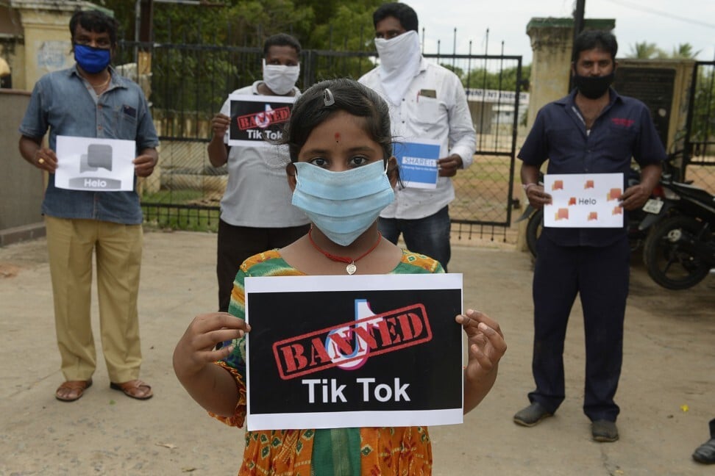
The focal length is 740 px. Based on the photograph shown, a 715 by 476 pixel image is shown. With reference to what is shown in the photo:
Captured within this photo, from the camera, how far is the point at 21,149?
390cm

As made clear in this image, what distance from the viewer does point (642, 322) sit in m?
6.14

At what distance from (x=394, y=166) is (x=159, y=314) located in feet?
13.9

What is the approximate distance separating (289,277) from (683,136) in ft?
24.6

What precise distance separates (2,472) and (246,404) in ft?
6.83

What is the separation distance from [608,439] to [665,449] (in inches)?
10.6

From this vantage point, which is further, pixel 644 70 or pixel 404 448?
pixel 644 70

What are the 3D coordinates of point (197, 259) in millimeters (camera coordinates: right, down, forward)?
(-1698, 230, 7828)

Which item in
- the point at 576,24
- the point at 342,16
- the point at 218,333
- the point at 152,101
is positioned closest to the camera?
the point at 218,333

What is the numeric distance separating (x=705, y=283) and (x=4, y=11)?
14.9m

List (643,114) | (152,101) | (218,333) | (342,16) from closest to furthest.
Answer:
(218,333)
(643,114)
(152,101)
(342,16)

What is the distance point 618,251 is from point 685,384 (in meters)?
1.42

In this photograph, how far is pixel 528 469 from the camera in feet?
11.1

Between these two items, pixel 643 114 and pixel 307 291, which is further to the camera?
pixel 643 114

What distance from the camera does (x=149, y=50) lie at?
10008 millimetres

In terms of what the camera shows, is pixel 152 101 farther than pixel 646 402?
Yes

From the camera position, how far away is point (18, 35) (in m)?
9.86

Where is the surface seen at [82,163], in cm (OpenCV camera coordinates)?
(-142, -39, 381)

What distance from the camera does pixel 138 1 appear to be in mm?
13273

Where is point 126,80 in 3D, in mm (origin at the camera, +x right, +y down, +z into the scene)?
(-1272, -867, 4055)

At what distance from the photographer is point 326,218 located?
1.72 meters

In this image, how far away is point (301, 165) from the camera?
1.73m

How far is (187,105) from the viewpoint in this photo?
11000 mm
